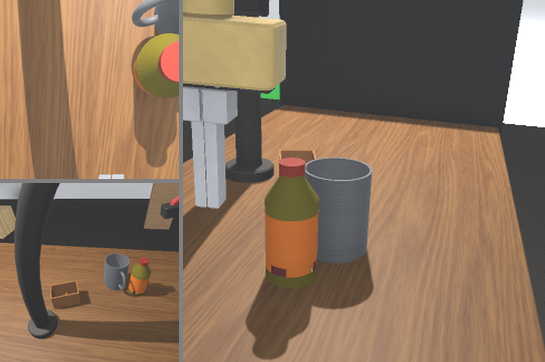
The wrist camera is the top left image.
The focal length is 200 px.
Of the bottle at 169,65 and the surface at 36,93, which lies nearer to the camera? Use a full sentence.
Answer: In the comparison between the bottle at 169,65 and the surface at 36,93, the closer to the camera is the bottle at 169,65.
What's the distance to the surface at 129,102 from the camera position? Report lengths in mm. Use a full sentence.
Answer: Measured from the camera, the surface at 129,102 is 296 millimeters away.
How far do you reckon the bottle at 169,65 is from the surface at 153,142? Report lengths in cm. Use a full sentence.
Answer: distance from the bottle at 169,65 to the surface at 153,142 is roughly 18.2 centimeters
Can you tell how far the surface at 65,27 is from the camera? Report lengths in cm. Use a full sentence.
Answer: Along the camera's viewing axis, the surface at 65,27 is 31.1 centimeters out.
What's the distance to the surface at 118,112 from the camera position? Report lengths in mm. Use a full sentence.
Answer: The estimated depth of the surface at 118,112 from the camera is 300 millimeters.
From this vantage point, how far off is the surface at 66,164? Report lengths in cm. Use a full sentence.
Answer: In this image, the depth of the surface at 66,164 is roughly 31.8 centimeters.
